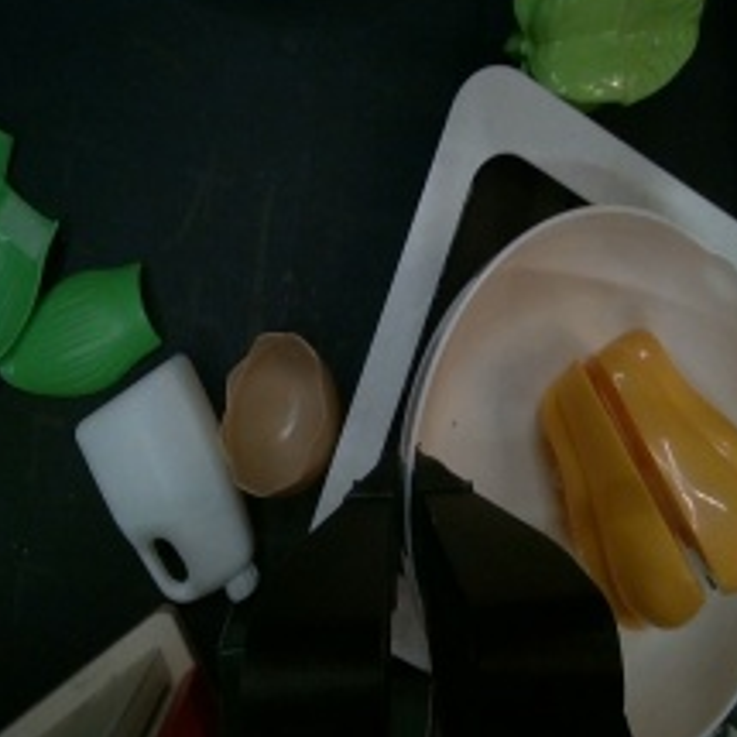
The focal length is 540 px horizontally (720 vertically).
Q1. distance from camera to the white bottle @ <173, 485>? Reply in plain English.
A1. The white bottle @ <173, 485> is at a depth of 16.8 centimeters.

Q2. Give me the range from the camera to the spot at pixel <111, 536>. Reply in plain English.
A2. The spot at pixel <111, 536> is at a depth of 18.3 centimeters.

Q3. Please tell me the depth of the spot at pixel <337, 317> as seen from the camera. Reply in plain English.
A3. The spot at pixel <337, 317> has a depth from the camera of 18.9 centimeters.

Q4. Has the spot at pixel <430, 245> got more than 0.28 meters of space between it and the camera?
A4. Nope

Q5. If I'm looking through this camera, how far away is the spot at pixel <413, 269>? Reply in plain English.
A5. The distance between the lens and the spot at pixel <413, 269> is 15.2 centimeters.

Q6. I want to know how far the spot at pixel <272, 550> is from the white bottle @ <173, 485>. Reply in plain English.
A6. The segment joining the spot at pixel <272, 550> and the white bottle @ <173, 485> has a length of 3.9 centimeters.

